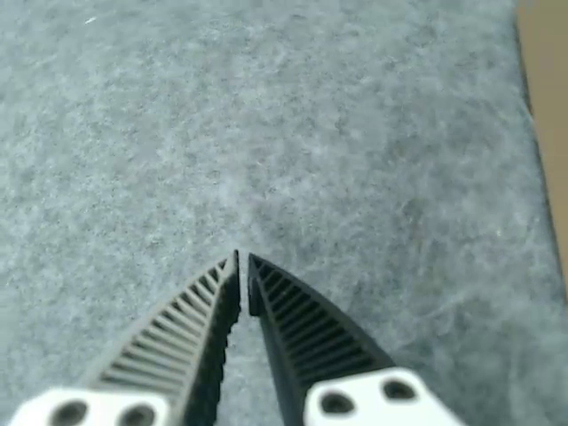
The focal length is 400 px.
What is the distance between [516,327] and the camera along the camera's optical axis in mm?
158

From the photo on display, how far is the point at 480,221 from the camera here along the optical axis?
0.171 metres

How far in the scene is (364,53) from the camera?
0.202 meters

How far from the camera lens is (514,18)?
0.201 m

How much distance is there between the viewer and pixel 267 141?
19.2 centimetres

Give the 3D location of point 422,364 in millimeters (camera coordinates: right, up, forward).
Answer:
(54, -58, 156)

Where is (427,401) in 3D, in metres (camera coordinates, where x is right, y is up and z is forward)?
(0.026, -0.033, 0.071)

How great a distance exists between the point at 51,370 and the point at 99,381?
0.375 ft

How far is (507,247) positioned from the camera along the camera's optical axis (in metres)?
0.167

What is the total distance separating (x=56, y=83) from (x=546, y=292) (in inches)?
9.97

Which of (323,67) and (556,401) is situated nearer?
(556,401)

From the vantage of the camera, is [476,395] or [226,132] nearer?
[476,395]

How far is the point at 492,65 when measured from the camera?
0.194 meters

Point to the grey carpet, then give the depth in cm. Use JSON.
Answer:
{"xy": [267, 133], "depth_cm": 19.3}

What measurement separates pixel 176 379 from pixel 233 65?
16.8 centimetres

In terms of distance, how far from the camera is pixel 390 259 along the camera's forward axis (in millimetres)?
170

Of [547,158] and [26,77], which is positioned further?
[26,77]

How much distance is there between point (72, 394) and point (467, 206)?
16.0 centimetres
